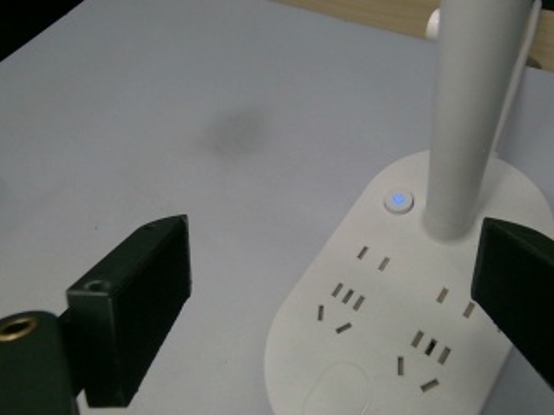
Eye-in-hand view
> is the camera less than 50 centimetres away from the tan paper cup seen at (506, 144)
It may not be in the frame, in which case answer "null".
null
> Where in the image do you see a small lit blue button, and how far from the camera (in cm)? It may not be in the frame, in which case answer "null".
(399, 203), 20.2 centimetres
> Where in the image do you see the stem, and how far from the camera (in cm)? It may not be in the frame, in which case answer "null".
(471, 113), 11.5 centimetres
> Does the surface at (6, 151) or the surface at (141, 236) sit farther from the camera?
the surface at (6, 151)
